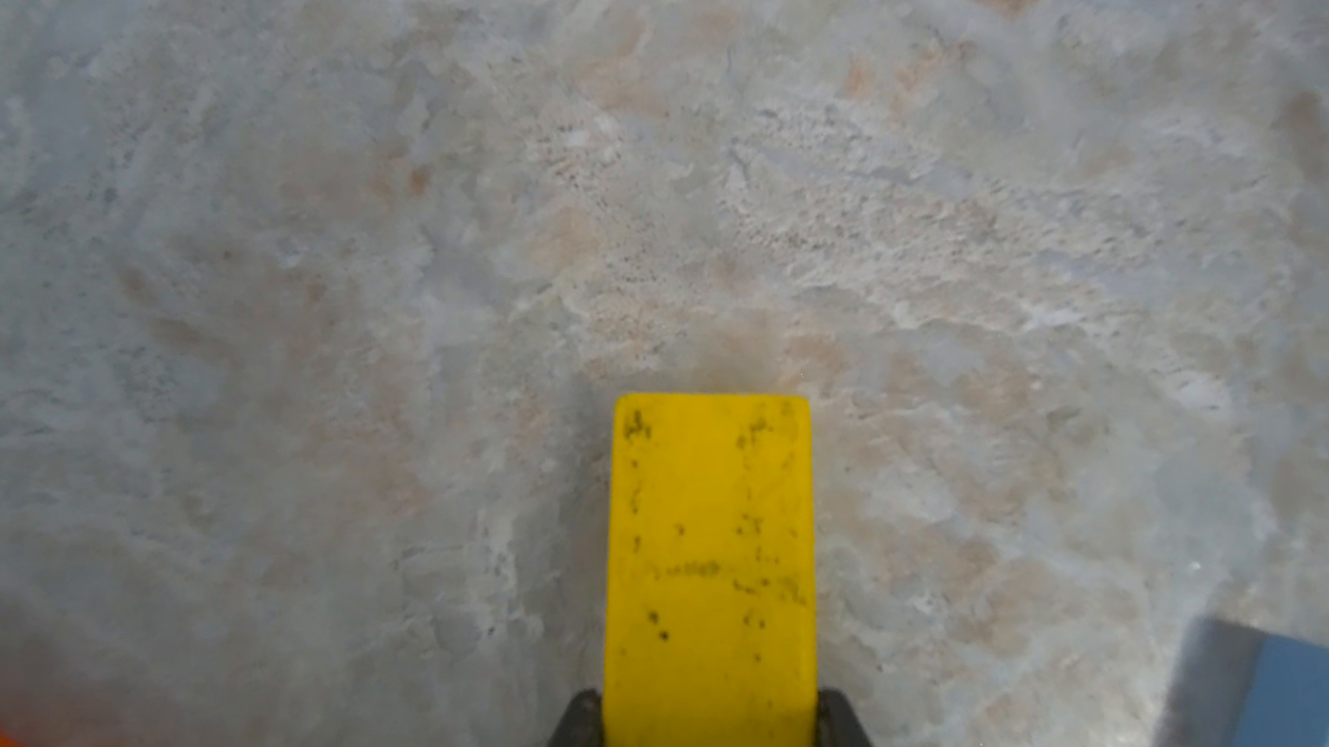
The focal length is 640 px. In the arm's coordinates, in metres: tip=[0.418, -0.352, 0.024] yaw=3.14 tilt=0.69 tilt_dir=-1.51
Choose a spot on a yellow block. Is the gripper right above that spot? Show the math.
Yellow block: at (712, 545)
Spot straight below the gripper: (712, 717)
Gap right in the picture ~ 0.001 m
Gap up in the picture ~ 0.023 m
Picture right, in the arm's axes = (cos(yaw), sin(yaw)) = (cos(3.14), sin(3.14)) = (-1.000, 0.002)
Picture up, in the arm's axes = (-sin(yaw), cos(yaw)) = (-0.002, -1.000)
Move = gap right * picture right + gap up * picture up = 0.001 * (-1.000, 0.002) + 0.023 * (-0.002, -1.000) = (-0.001, -0.023) m
New position = tip + move = (0.418, -0.352) + (-0.001, -0.023) = (0.417, -0.375) m
Distance to move = sqrt((-0.001)**2 + (-0.023)**2) = 0.023 m
Lined up (within 0.02 m)? 0.023 >= 0.02, so no
